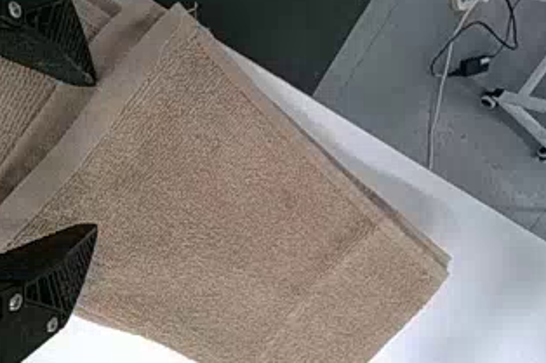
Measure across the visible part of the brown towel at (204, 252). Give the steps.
Real size ~ 16.3 cm
Edges: (131, 330), (309, 142)
Size in pixels = sqrt((309 - 131)**2 + (330 - 142)**2) = 259 px
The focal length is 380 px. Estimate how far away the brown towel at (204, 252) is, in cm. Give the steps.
Depth = focal length * real size / size in pixels = 380 * 16.3 / 259 = 23.9 cm
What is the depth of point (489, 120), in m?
1.380
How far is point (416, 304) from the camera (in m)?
0.309
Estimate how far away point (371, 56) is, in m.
1.151
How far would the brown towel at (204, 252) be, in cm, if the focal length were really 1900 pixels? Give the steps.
Depth = focal length * real size / size in pixels = 1900 * 16.3 / 259 = 119.6 cm
